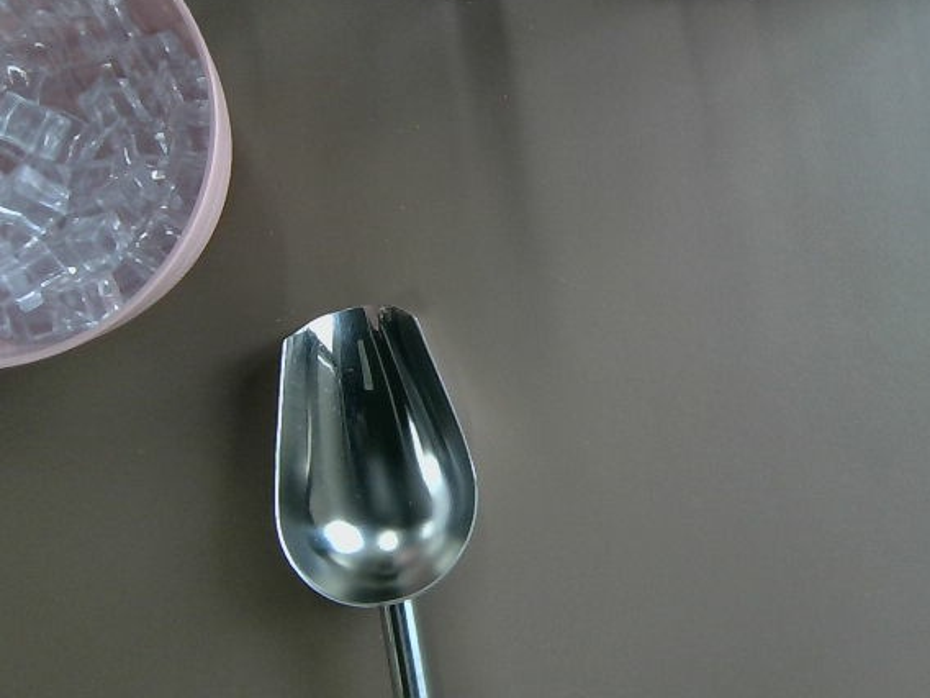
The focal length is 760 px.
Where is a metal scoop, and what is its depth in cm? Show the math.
Position in the image: (377, 480)
Endpoints: (275, 502), (475, 502)
Span in pixels = 475 - 275 = 200 px
Real span ~ 9.7 cm
Depth = focal length * real span / span in pixels = 760 * 9.7 / 200 = 36.9 cm
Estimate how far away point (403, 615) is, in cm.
36.1
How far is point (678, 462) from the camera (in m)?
0.411
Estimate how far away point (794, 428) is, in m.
0.414
